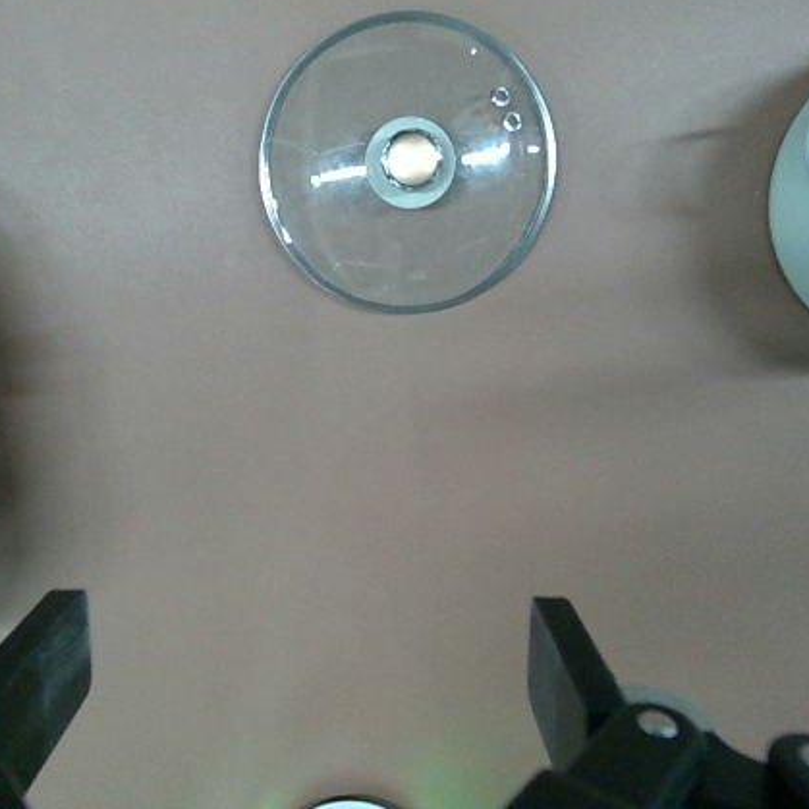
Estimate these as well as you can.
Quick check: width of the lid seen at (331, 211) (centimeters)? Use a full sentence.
The lid seen at (331, 211) has a width of 24.2 centimeters.
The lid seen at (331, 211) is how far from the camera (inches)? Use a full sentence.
The estimated depth of the lid seen at (331, 211) from the camera is 24.4 inches.
